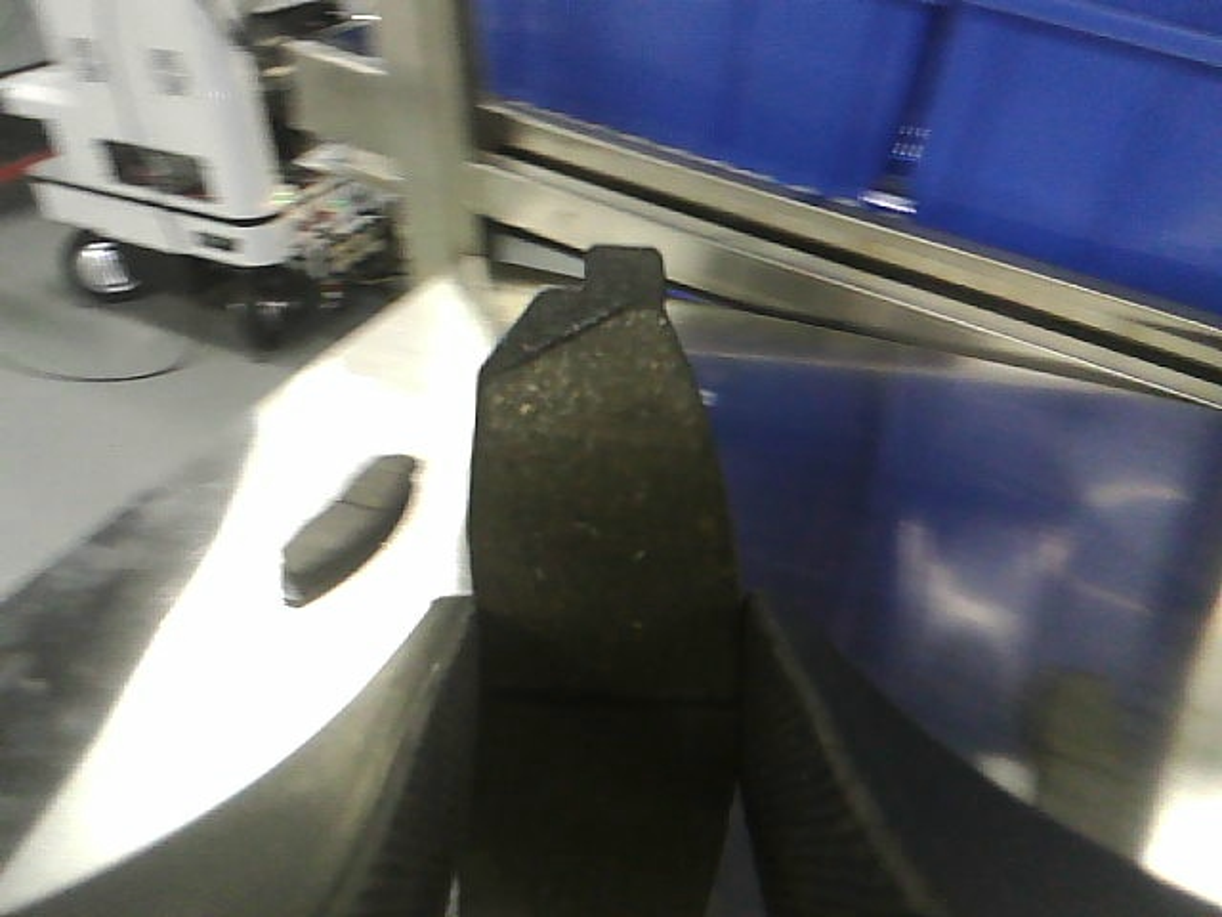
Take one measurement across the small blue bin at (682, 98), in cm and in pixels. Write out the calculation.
Real size ≈ 32.9 cm
Endpoints: (510, 98), (907, 98)
Size in the image = 907 − 510 = 397 px
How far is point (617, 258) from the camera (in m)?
0.143
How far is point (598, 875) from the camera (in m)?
0.121
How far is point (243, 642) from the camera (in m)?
0.401
